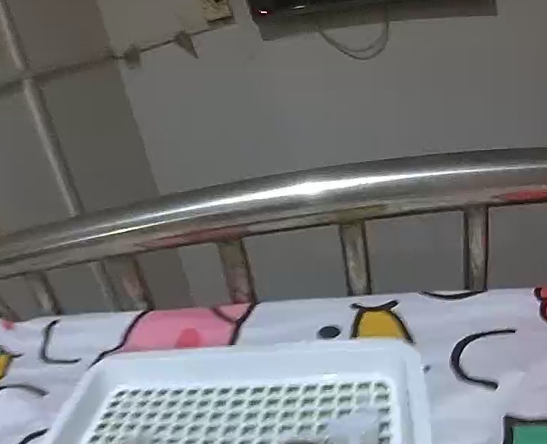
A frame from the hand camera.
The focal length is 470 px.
Between the spot at (396, 9) and the spot at (23, 442), the one that comes first in depth is the spot at (23, 442).
Relative to the spot at (519, 51), the spot at (137, 62) is further back by 0.20 metres.
Judging by eye, the spot at (382, 75) is 1.41 metres from the camera.
